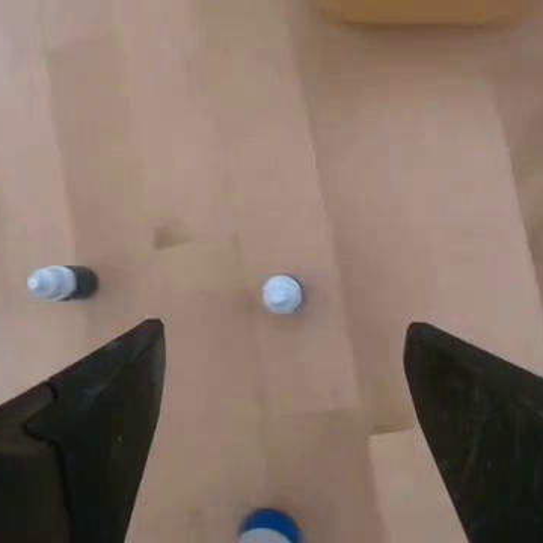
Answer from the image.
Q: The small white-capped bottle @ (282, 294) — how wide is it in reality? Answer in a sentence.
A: I'd say 0.017 m.
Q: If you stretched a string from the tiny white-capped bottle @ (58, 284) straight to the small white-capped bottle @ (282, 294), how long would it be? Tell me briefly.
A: Just about 0.110 m.
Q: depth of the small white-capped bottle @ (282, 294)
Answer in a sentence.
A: That's 0.216 m.
